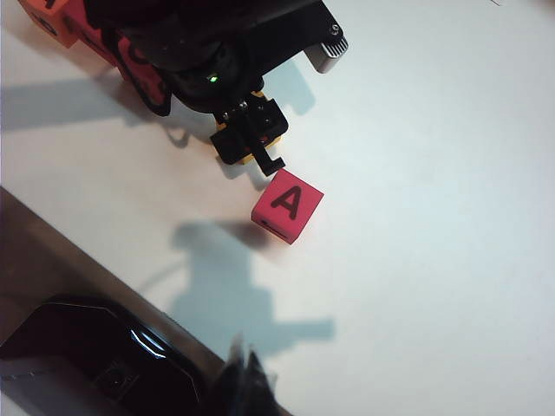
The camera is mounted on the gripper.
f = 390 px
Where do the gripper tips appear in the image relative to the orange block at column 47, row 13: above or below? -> below
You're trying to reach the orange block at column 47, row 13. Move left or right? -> left
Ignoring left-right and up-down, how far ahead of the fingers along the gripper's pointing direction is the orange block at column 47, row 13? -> approximately 0.366 meters
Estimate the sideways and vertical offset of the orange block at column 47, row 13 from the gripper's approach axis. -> left: 0.232 meters, up: 0.041 meters
